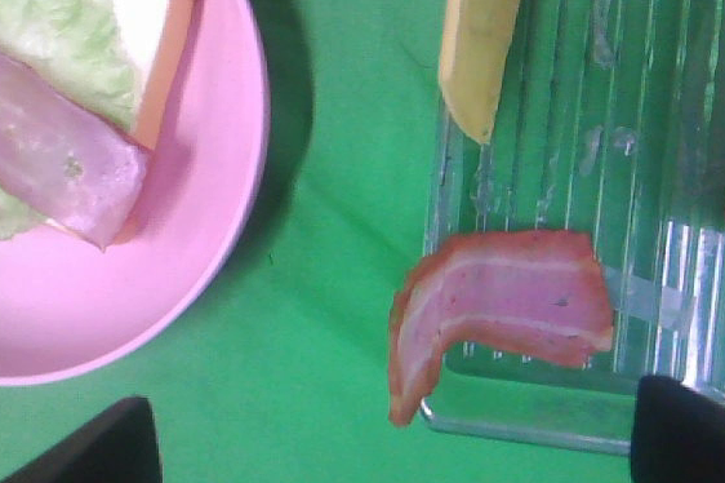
the bacon strip located at <525, 293> left-right relation to gripper ... Right
gripper approach distance the bacon strip located at <525, 293> ... 4.6 inches
